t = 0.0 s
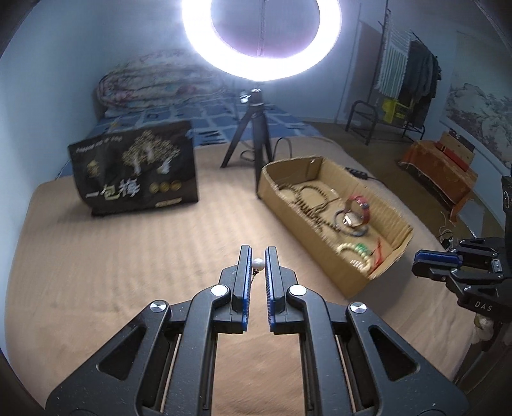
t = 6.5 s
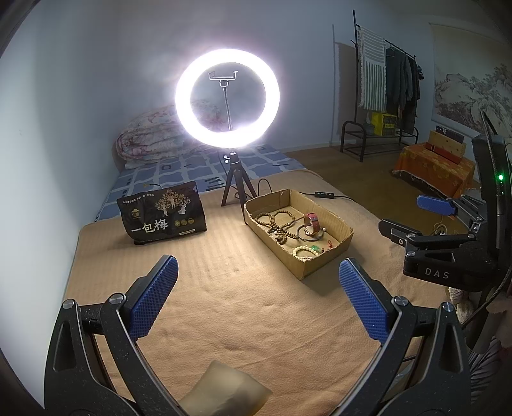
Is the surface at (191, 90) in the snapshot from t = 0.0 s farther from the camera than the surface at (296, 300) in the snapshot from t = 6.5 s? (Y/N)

Y

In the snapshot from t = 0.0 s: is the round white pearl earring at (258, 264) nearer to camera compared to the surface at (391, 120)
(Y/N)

Y

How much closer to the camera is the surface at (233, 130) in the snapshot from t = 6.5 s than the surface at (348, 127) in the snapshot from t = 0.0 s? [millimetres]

1329 millimeters

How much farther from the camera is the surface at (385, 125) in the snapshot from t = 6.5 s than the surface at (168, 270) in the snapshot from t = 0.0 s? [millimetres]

1567 millimeters

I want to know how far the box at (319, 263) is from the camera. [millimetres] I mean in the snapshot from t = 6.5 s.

around 386 millimeters

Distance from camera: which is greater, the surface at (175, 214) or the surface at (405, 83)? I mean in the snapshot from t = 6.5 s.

the surface at (405, 83)

